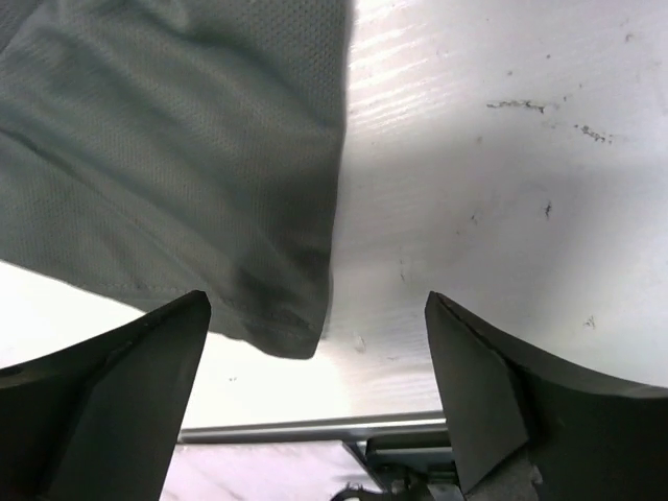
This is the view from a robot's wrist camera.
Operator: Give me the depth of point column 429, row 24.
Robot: 10.3 centimetres
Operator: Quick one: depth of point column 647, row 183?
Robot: 11.9 centimetres
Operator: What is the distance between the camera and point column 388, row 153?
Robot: 12.7 centimetres
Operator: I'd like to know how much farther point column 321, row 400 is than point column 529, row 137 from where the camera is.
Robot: 10.1 centimetres
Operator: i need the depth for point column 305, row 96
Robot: 11.9 centimetres
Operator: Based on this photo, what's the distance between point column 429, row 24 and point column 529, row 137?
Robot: 4.3 centimetres
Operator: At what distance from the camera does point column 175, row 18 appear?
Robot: 11.1 centimetres
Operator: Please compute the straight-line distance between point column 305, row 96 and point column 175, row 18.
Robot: 4.0 centimetres
